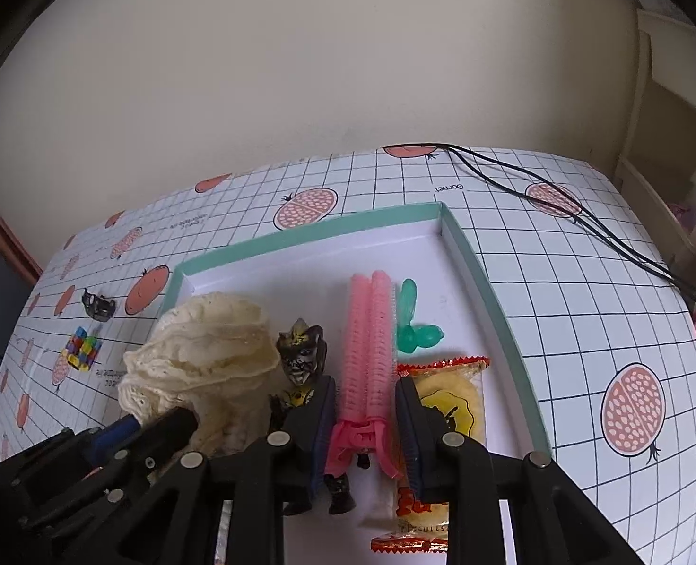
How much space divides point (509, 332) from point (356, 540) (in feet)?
0.442

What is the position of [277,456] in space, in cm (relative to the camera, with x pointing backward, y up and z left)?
(-6.7, -4.7, 2.0)

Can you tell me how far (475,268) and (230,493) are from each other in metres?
0.169

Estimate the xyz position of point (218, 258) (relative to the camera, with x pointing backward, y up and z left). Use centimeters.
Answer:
(-22.8, 2.2, 10.9)

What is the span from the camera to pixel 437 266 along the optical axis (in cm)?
20.6

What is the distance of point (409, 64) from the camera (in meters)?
0.289

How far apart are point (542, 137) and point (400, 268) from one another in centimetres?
33.7

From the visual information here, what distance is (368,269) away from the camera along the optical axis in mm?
215

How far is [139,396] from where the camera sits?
10.7 centimetres

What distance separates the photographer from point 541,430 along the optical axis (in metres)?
0.098

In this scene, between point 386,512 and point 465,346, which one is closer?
point 386,512

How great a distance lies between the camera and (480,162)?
0.294 metres

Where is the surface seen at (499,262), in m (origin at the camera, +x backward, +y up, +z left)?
(-0.201, 0.017, -0.115)

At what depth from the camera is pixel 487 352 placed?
6.14 inches

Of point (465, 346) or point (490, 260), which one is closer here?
point (465, 346)

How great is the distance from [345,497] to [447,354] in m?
0.099

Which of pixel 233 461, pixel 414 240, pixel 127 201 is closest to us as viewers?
pixel 233 461

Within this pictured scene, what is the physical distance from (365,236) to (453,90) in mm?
264

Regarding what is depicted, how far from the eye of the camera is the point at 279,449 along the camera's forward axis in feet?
0.228

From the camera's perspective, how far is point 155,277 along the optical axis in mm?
281

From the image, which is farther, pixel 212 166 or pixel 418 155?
pixel 212 166

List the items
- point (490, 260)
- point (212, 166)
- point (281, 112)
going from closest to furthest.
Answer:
point (490, 260) → point (281, 112) → point (212, 166)

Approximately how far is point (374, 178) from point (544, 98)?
0.925 feet
